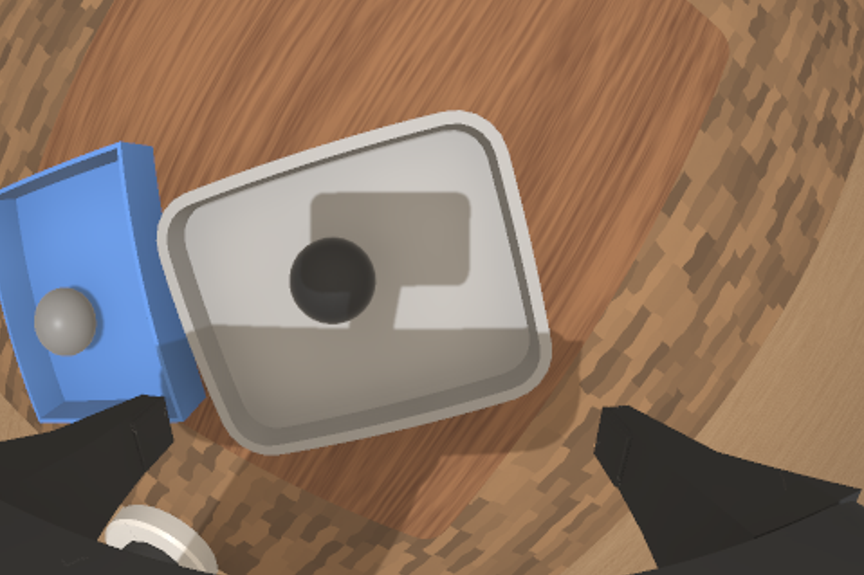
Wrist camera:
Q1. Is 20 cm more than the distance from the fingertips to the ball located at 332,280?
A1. yep

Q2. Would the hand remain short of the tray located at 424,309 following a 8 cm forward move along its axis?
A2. yep

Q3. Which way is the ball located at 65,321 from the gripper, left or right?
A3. left

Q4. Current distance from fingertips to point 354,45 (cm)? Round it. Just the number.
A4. 19

